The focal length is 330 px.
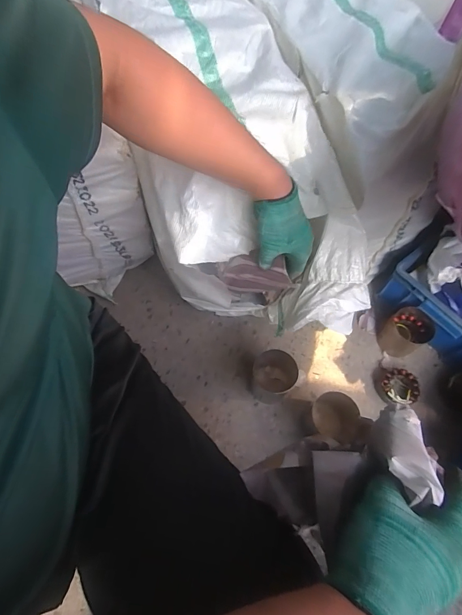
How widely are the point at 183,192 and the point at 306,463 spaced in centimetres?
40.9

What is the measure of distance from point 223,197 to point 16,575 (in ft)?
1.609

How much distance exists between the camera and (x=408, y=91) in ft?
1.675

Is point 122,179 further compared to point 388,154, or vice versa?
point 122,179

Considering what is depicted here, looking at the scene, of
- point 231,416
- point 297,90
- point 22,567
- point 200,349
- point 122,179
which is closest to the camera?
point 22,567

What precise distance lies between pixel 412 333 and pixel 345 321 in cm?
30.3

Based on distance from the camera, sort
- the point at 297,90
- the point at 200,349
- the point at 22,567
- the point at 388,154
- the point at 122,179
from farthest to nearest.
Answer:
the point at 200,349, the point at 122,179, the point at 297,90, the point at 388,154, the point at 22,567

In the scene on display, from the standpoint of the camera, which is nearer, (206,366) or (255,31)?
(255,31)

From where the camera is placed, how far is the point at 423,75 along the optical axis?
51.9 cm

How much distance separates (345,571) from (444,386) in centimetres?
67.6

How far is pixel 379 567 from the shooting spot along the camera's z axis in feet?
0.708

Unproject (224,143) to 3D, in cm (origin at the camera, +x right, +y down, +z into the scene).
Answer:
(-0.8, -19.5, 40.3)

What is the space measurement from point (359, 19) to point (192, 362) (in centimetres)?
74.4

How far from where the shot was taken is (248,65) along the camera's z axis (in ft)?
1.895

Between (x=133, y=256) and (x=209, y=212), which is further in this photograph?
(x=133, y=256)

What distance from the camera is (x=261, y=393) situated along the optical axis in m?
0.773

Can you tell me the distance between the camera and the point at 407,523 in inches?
9.34

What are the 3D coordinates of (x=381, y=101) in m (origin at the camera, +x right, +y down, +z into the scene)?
(0.229, -0.311, 0.514)

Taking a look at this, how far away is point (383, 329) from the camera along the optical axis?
0.791 metres

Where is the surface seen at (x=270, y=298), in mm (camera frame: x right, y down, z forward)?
(89, -18, 734)

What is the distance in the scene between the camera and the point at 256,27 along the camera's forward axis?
0.597 metres

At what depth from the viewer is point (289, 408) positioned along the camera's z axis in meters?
0.757

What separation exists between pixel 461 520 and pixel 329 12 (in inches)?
30.46
